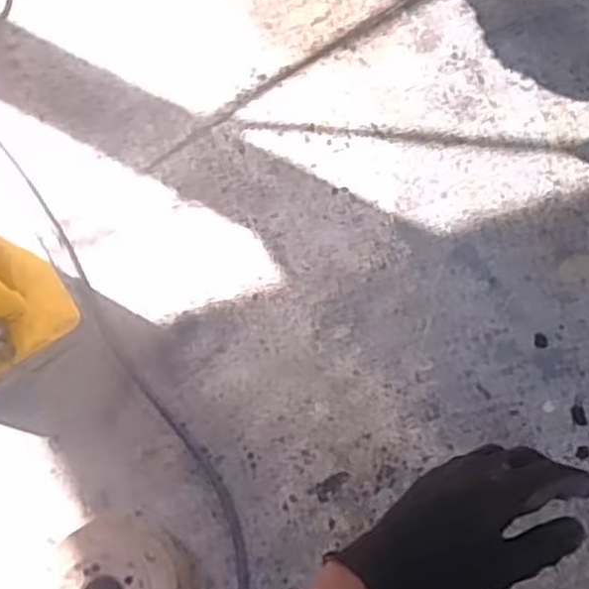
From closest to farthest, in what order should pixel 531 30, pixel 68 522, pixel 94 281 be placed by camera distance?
pixel 68 522, pixel 94 281, pixel 531 30

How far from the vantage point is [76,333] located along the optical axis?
1.63 m

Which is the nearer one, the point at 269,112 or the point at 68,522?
the point at 68,522

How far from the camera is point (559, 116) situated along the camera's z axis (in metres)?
1.74

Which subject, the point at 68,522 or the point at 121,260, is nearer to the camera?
the point at 68,522

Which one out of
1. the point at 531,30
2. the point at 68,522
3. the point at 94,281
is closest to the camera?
the point at 68,522

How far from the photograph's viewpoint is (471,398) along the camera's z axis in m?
1.53

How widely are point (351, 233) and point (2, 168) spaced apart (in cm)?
81.4

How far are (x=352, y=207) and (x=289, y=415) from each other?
489mm

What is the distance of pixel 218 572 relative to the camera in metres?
1.46

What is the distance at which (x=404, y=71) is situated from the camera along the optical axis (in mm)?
1833

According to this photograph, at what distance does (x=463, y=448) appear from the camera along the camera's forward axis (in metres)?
1.49

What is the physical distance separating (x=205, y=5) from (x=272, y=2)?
0.17 metres

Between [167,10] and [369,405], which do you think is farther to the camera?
[167,10]

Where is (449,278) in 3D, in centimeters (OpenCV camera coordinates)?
(34.6, -3.8, 163.1)

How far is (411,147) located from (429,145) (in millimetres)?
45

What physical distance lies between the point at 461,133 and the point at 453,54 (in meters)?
0.23

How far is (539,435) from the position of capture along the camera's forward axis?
1.48m

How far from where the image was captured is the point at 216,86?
182.1cm

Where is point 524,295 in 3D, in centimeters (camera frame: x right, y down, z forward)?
(50.7, 0.2, 160.6)

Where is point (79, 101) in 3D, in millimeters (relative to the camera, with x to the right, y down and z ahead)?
(-513, -471, 1845)

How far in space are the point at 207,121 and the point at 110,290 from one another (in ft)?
1.53

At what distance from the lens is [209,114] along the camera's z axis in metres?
1.81
